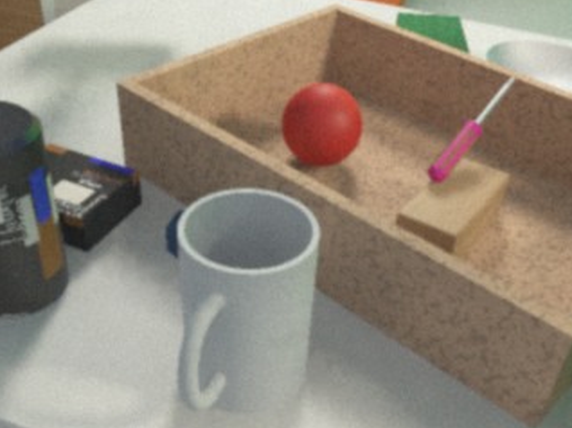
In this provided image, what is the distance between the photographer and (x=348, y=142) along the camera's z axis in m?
0.591

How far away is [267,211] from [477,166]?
22.2 centimetres

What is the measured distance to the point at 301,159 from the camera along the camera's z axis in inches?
23.90

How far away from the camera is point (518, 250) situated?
54.4 cm

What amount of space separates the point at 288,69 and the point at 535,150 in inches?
9.29

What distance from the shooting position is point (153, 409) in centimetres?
40.9

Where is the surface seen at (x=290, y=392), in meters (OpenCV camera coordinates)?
(0.002, 0.103, 0.417)

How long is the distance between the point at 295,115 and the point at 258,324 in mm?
258

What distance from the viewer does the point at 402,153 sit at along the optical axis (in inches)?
25.56

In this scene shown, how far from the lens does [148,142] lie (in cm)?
57.4

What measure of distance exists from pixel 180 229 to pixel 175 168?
195mm

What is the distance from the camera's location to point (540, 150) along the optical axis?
0.624 meters

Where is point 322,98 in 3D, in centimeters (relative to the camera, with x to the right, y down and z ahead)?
(2.9, -9.0, 58.5)

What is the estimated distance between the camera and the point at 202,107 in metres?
0.638
